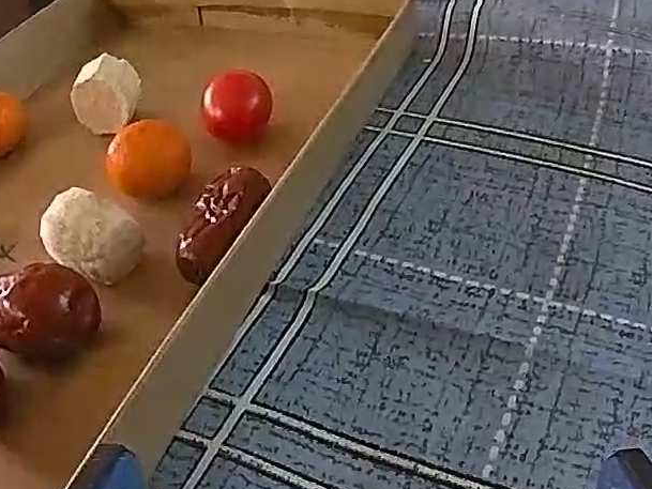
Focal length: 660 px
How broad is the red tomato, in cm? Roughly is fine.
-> 3 cm
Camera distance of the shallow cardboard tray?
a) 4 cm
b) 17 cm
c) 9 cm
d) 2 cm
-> b)
